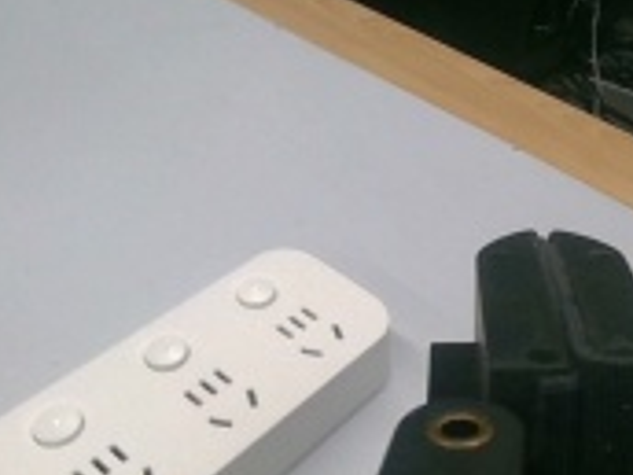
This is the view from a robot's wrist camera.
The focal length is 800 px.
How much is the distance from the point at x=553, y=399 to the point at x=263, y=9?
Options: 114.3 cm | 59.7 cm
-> 59.7 cm
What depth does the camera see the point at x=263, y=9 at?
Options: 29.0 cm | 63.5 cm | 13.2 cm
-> 63.5 cm
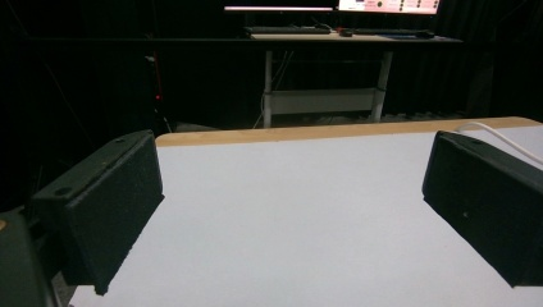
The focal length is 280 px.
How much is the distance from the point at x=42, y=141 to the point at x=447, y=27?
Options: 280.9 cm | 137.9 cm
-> 280.9 cm
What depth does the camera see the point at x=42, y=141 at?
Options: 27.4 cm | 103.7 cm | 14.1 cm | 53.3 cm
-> 103.7 cm
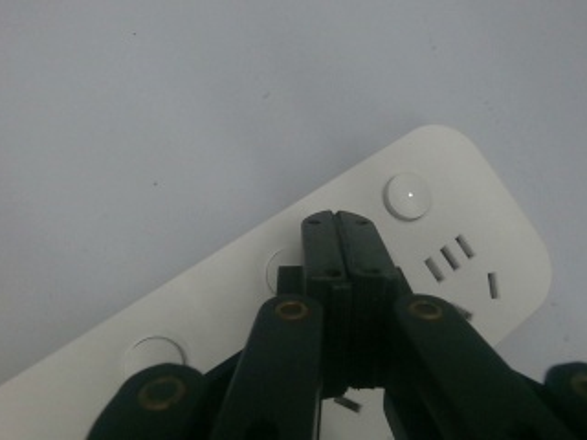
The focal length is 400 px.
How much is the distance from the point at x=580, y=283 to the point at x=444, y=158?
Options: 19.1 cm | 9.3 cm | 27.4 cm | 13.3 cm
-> 9.3 cm
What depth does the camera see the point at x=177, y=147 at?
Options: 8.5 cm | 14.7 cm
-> 14.7 cm
